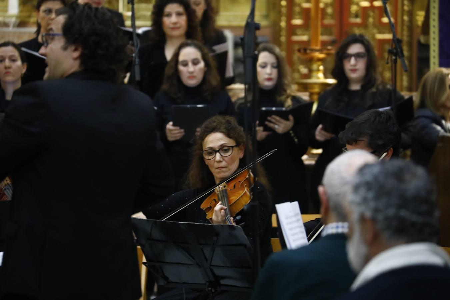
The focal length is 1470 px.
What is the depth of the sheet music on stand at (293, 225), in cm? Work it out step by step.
Endpoints: (285, 202), (297, 248)
Physical size ≈ 15.8 cm
Size in the image = √((297 − 285)² + (248 − 202)²) = 48 px
Depth = focal length × physical size / size in the image = 1470 × 15.8 / 48 = 483.9 cm
